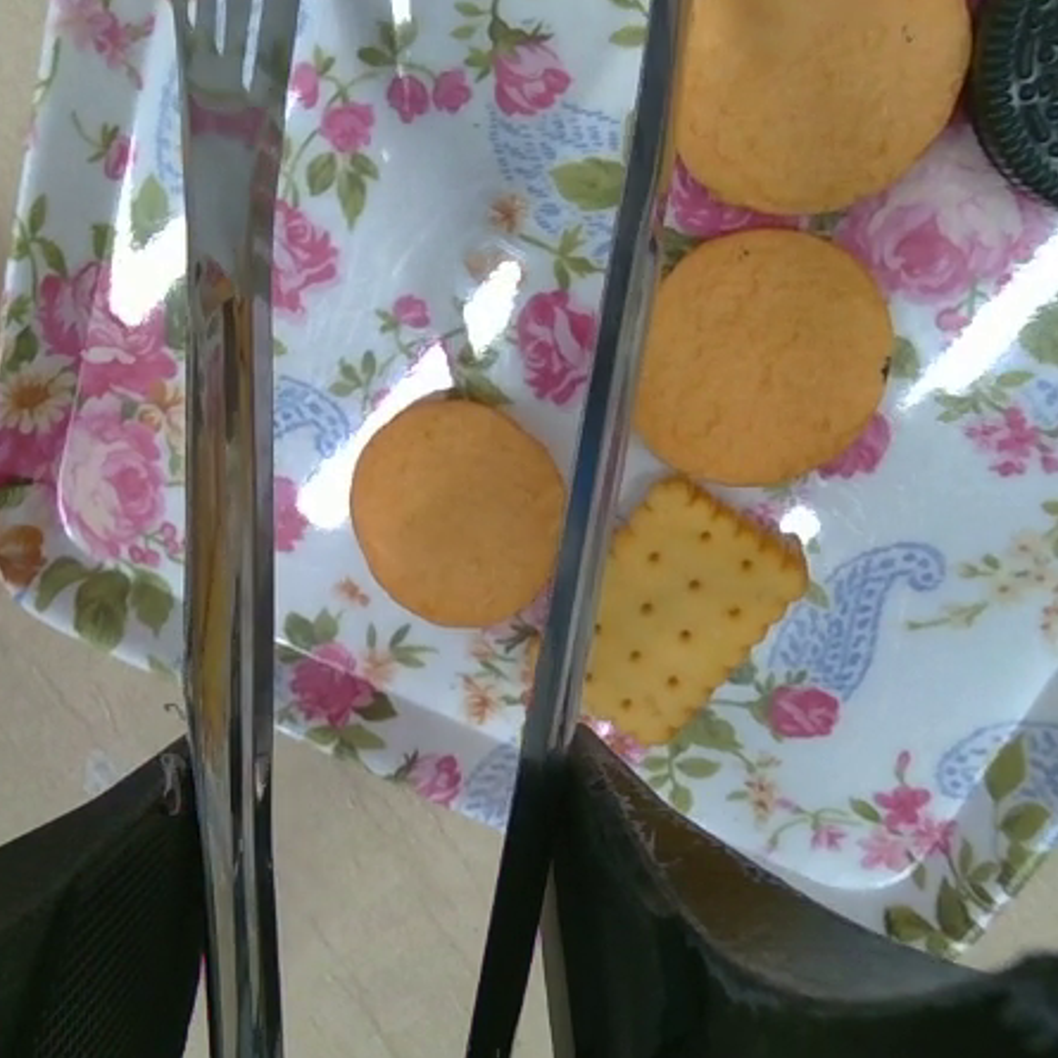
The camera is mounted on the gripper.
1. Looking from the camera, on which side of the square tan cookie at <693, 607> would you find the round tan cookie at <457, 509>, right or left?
left
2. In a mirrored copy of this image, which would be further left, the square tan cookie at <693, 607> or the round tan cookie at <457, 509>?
the square tan cookie
